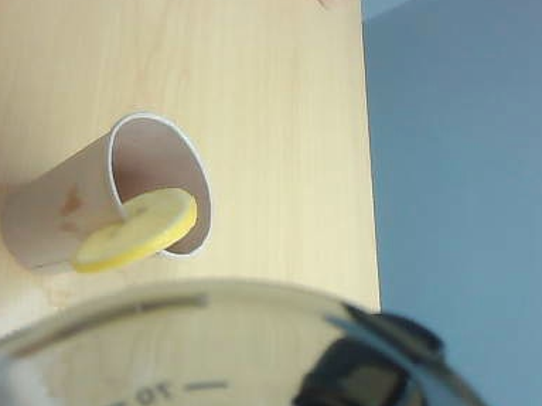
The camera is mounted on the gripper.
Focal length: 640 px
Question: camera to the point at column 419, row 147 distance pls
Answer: 208.0 centimeters

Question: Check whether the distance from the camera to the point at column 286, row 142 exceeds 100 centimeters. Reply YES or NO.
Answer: NO

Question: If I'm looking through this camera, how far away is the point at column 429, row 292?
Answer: 180.0 centimeters

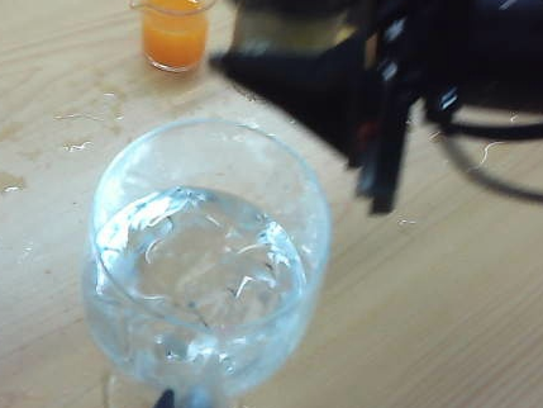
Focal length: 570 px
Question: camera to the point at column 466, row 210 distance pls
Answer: 42.1 centimeters

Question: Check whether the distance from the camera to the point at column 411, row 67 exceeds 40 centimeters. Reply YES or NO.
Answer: NO

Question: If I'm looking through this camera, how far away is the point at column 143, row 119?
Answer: 40.9 centimeters

